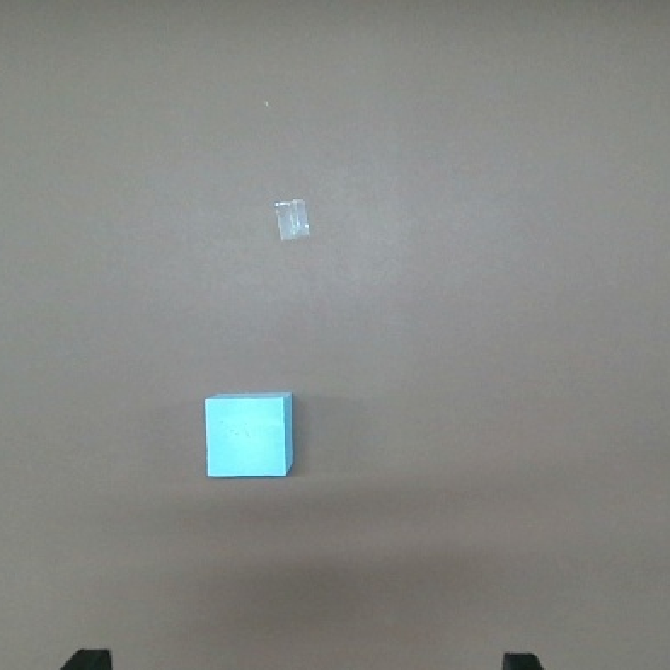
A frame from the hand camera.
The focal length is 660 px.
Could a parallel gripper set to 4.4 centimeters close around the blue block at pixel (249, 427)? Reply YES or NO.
NO

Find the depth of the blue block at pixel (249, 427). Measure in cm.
50.5 centimeters

